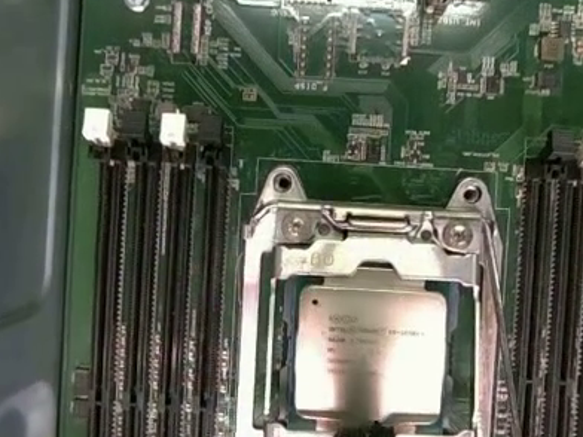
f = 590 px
In camera coordinates, point [39, 254] has a depth of 7 in.
The segment joining point [335, 358] and point [39, 254] has a length of 3 in.
Point [335, 358] appears at a camera distance of 7 in.
From the viewpoint of this photo, point [162, 100] is 7 in away.
Between point [286, 254] and point [162, 100], the distance is 2 in.
The estimated depth of point [379, 339] from the camera is 7 in.
